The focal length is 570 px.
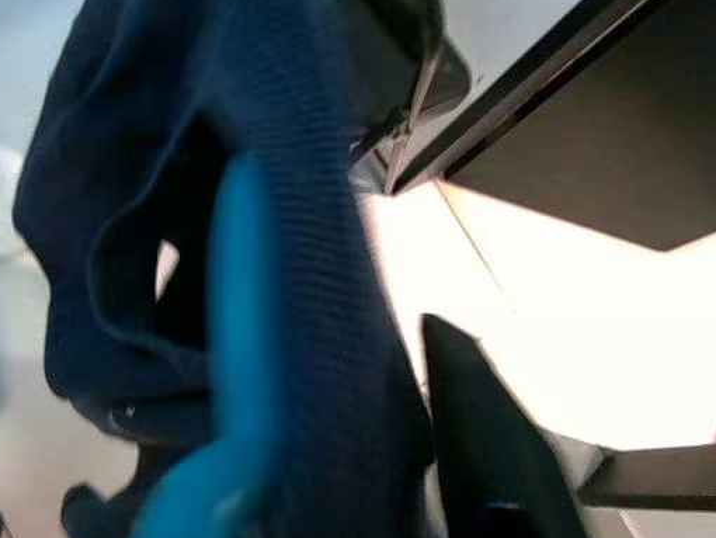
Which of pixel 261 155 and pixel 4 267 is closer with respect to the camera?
pixel 261 155

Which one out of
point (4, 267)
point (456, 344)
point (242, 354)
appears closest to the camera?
point (242, 354)

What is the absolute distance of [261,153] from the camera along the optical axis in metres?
0.070

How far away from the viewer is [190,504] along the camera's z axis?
69 millimetres

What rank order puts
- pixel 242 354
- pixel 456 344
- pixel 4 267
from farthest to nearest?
pixel 4 267, pixel 456 344, pixel 242 354

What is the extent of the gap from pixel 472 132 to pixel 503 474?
1013 millimetres

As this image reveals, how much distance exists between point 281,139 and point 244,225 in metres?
0.012

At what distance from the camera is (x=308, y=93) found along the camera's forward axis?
7.1 centimetres

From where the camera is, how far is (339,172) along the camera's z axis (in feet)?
0.227

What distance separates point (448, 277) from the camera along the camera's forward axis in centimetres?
115.6

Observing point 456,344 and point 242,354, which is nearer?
point 242,354

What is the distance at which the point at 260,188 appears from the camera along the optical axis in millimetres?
69

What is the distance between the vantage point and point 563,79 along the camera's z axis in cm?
94.9

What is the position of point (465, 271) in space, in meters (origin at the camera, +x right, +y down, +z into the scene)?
(0.224, 0.007, 1.179)

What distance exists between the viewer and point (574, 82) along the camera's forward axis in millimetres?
958

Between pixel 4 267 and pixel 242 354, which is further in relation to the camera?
pixel 4 267

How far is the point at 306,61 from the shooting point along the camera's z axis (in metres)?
0.073

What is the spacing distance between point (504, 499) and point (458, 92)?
2.846 ft

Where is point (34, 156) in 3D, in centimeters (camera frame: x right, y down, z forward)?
(-12.1, -4.2, 20.2)

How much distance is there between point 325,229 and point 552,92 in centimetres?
101.7

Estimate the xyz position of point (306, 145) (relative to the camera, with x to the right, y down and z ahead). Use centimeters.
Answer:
(-0.6, -1.5, 7.0)
